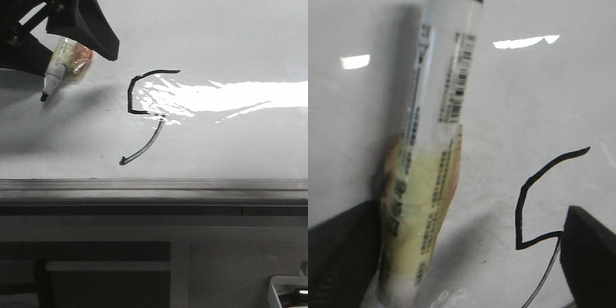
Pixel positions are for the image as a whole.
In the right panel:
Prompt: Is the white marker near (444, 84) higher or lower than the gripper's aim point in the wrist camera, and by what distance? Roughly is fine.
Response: Approximately 5 centimetres up.

